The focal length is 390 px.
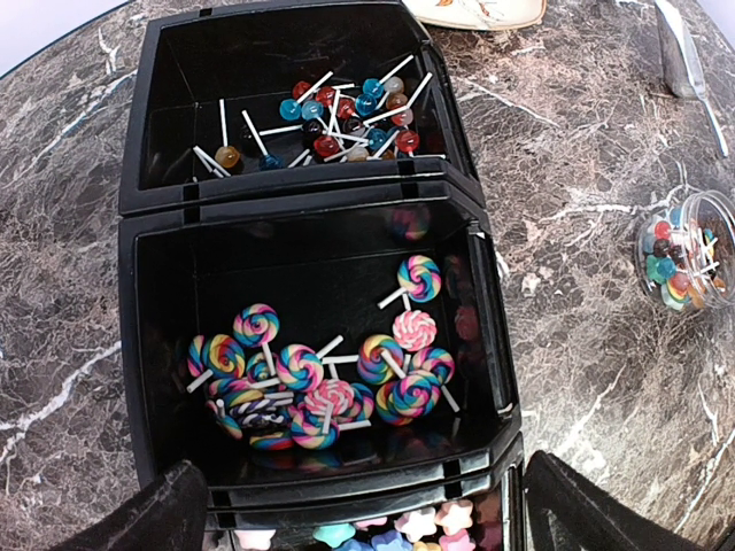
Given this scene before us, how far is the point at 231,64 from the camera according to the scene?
0.209 meters

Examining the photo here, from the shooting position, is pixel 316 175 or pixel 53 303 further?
pixel 53 303

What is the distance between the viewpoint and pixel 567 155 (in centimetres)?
26.1

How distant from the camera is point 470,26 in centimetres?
25.9

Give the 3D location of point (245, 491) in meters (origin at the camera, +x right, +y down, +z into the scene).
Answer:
(-0.043, 0.081, 0.130)

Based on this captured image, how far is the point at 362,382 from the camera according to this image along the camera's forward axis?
213 millimetres

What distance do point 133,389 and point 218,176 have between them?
0.133 meters

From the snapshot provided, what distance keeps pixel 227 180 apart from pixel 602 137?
291 mm

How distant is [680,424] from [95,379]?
427 mm

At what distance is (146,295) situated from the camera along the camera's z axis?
15.0 cm

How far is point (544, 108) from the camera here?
0.879 ft

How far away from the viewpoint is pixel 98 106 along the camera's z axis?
0.238 metres

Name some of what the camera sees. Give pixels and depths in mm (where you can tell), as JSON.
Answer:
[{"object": "black three-part tray", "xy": [147, 288], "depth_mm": 151}, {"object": "small clear jar", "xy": [683, 246]}]

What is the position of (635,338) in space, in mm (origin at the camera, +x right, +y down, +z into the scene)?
(203, 44, 238)

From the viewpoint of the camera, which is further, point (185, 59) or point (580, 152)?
point (580, 152)

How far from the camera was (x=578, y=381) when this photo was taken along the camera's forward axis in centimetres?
22.9

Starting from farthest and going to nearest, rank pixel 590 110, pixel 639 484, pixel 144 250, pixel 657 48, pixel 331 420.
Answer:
pixel 657 48
pixel 590 110
pixel 639 484
pixel 331 420
pixel 144 250

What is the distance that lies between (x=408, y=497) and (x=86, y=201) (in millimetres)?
263
